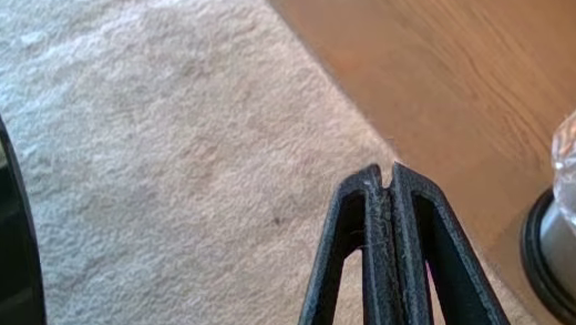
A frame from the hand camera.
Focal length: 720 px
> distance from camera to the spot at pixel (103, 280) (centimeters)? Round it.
Approximately 86 cm
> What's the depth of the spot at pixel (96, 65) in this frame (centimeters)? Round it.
Approximately 105 cm
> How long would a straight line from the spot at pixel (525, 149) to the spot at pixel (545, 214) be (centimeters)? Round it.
Approximately 13 cm
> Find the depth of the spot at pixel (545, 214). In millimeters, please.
Approximately 879 mm
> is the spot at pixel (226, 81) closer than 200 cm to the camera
Yes
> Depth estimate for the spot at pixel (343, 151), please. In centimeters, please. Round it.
Approximately 97 cm
